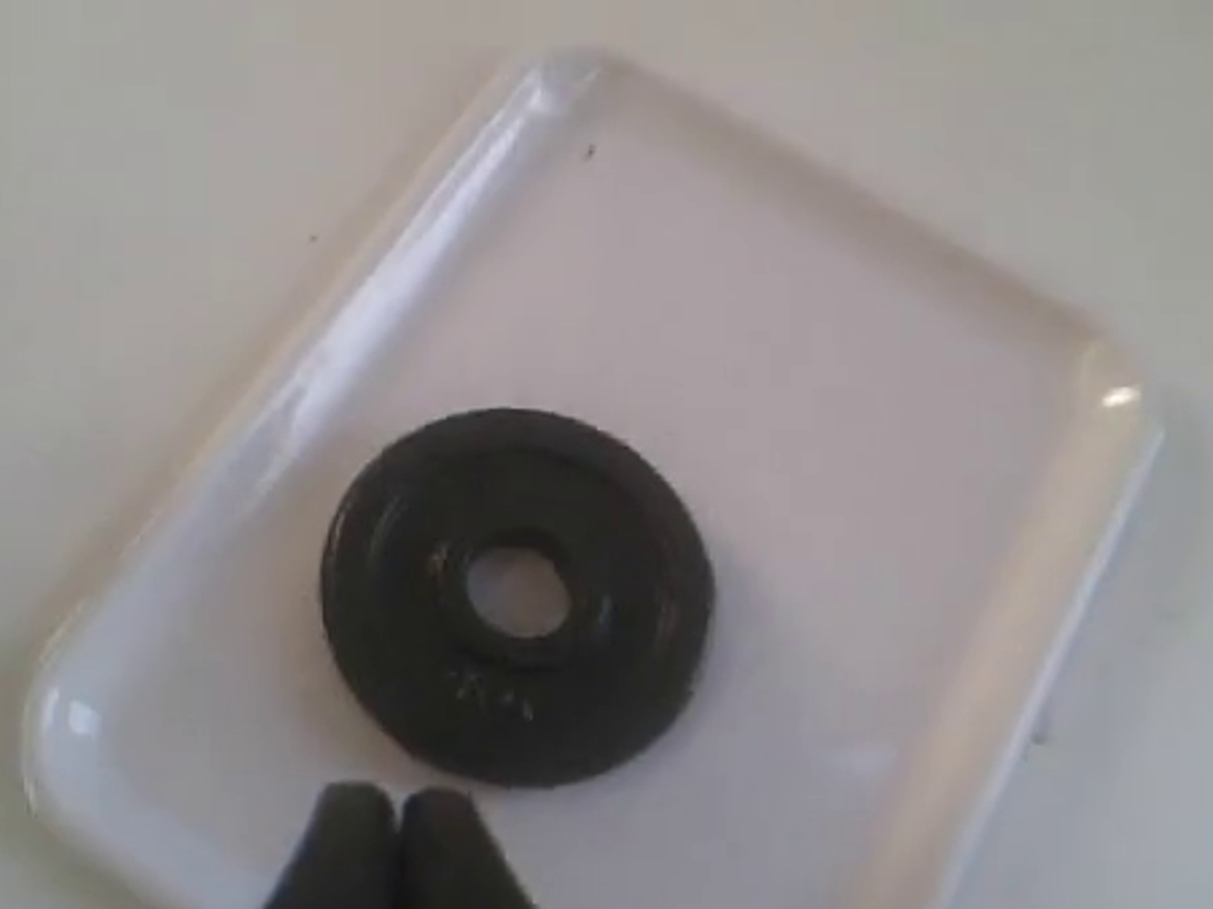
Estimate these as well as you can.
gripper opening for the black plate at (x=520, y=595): 9.1 centimeters
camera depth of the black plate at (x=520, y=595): 31.8 centimeters
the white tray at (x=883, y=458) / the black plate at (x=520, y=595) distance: 10.4 centimeters
